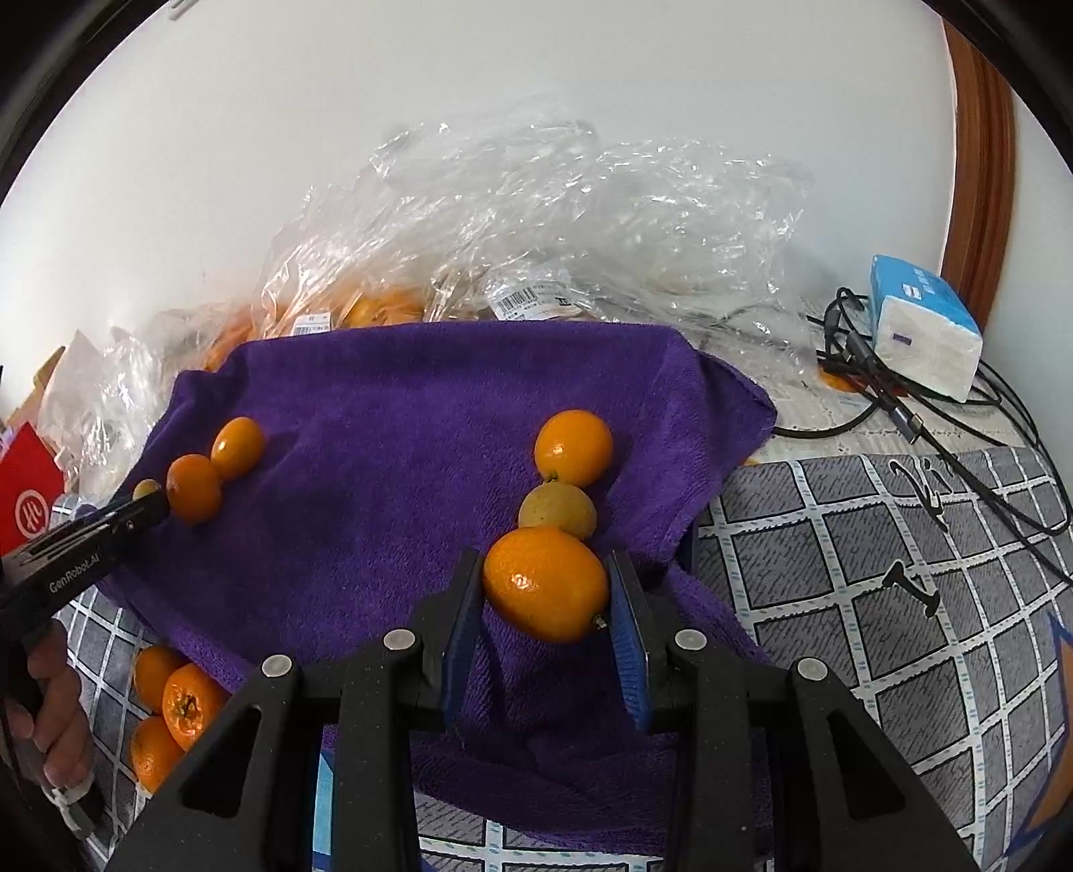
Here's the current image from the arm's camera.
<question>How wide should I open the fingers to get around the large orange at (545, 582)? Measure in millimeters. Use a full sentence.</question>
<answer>The breadth of the large orange at (545, 582) is about 34 mm.</answer>
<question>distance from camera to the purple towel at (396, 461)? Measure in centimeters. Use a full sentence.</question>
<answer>From where the picture was taken, the purple towel at (396, 461) is about 20 cm away.</answer>
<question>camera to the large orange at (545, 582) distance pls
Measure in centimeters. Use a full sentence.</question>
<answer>In this image, the depth of the large orange at (545, 582) is roughly 10 cm.</answer>
